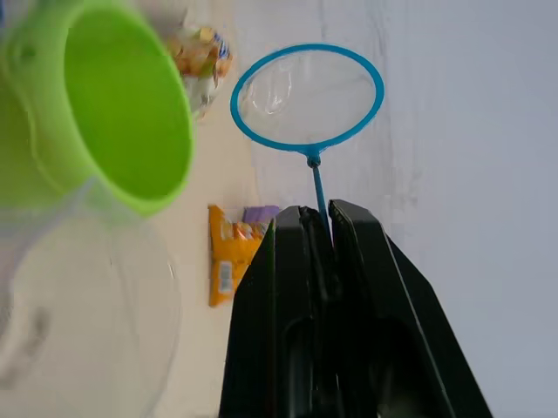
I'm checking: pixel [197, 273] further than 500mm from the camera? No
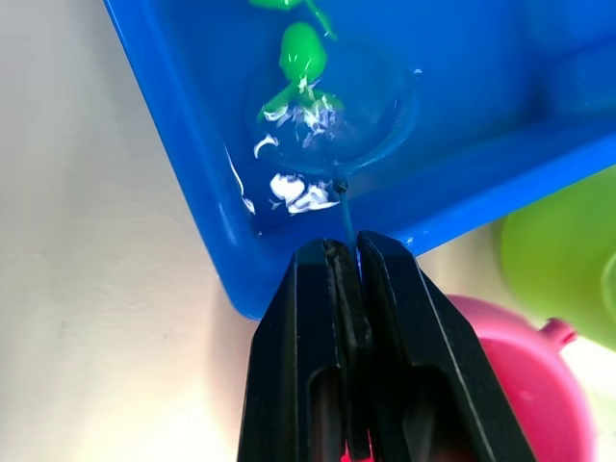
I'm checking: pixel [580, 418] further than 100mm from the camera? Yes
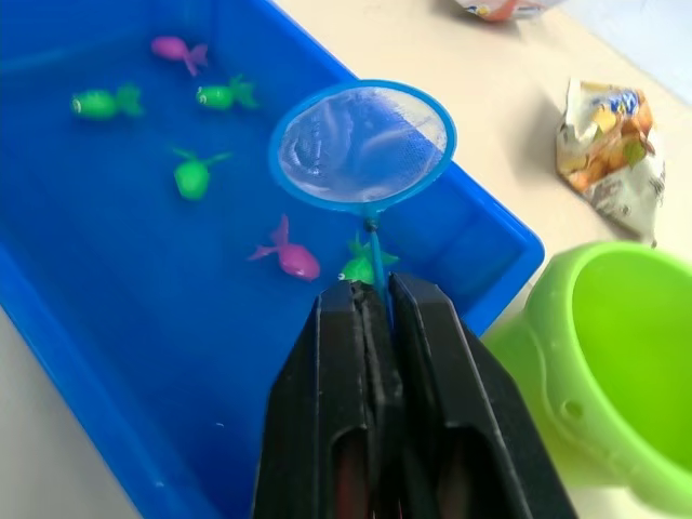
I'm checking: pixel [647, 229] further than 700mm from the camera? No
